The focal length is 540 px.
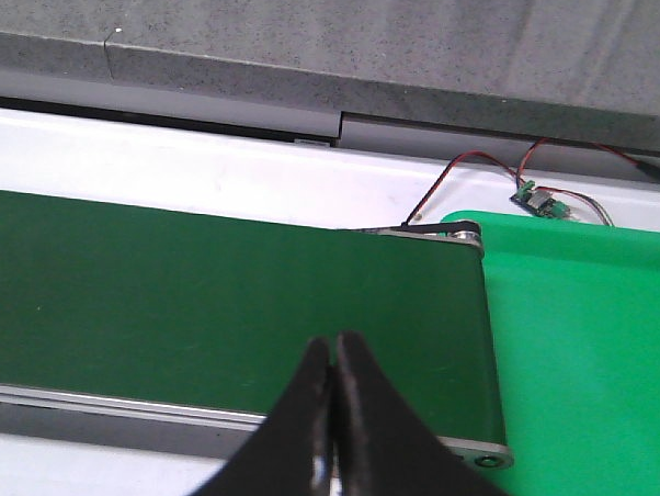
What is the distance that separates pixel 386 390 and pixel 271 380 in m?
0.241

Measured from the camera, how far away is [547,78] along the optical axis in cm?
51.2

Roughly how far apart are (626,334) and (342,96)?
31.8cm

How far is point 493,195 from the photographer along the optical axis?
1.742 feet

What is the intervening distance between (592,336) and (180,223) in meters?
0.328

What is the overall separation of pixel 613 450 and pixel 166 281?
0.318 metres

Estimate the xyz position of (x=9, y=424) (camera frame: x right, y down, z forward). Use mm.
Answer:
(-200, 109, 344)

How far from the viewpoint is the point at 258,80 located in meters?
0.509

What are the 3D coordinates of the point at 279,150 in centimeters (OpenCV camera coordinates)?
(-5.3, -10.1, 55.7)

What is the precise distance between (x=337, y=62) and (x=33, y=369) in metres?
0.361

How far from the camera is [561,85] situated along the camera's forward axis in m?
0.505

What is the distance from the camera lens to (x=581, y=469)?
353 millimetres

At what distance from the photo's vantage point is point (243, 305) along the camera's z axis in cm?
35.1

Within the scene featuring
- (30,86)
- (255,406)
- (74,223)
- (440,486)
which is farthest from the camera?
(30,86)

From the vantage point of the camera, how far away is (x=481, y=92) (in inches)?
19.22

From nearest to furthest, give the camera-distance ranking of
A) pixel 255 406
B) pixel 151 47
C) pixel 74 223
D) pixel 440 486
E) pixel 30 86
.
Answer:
pixel 440 486
pixel 255 406
pixel 74 223
pixel 151 47
pixel 30 86

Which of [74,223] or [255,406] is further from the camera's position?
[74,223]

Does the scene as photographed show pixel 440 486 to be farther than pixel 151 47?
No

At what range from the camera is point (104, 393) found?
30.8 centimetres

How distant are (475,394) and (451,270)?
93 millimetres

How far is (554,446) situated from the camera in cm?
36.3

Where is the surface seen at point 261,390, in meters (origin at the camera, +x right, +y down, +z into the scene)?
(-0.040, 0.082, 0.315)

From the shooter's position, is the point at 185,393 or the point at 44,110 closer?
the point at 185,393
